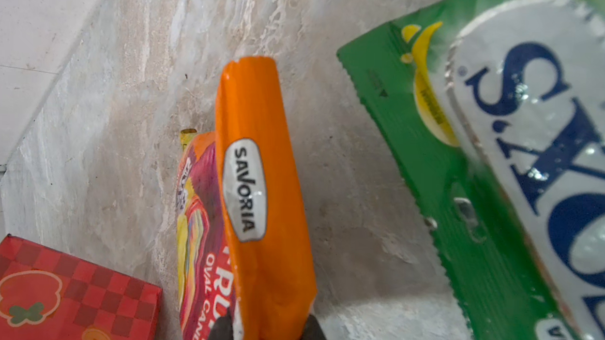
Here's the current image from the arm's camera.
If the image is turned a quarter turn clockwise, does the green packet at pixel (553,95) end up higher or lower than the glossy orange packet at pixel (263,203)? Lower
In OpenGL-style texture coordinates with v = 0 at the bottom of the image, which has the greater v, the green packet at pixel (553,95) or the glossy orange packet at pixel (263,203)? The green packet
Going from the top of the image toward the bottom, which do you get to later: the glossy orange packet at pixel (263,203) or the green packet at pixel (553,95)? The glossy orange packet
If the green packet at pixel (553,95) stays put and the glossy orange packet at pixel (263,203) is nudged so they touch, which way is the glossy orange packet at pixel (263,203) nudged, left or right, as the camera sees it? Right
